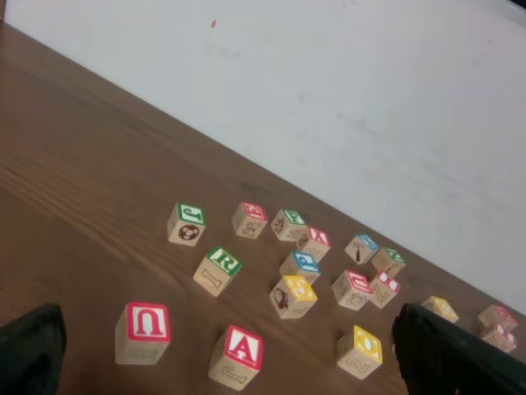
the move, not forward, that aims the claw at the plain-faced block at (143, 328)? left 56 mm and down 113 mm
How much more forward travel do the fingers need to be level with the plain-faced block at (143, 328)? about 106 mm
